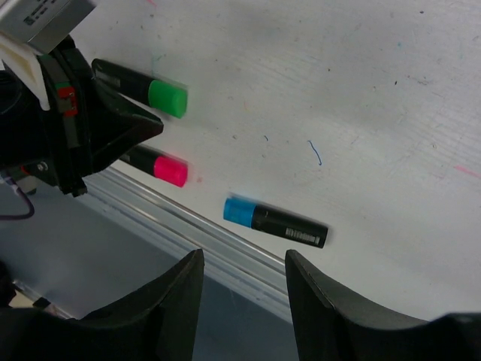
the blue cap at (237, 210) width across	31 millimeters
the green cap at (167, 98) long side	37 millimeters
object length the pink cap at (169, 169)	37 millimeters
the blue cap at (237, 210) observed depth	302 millimeters
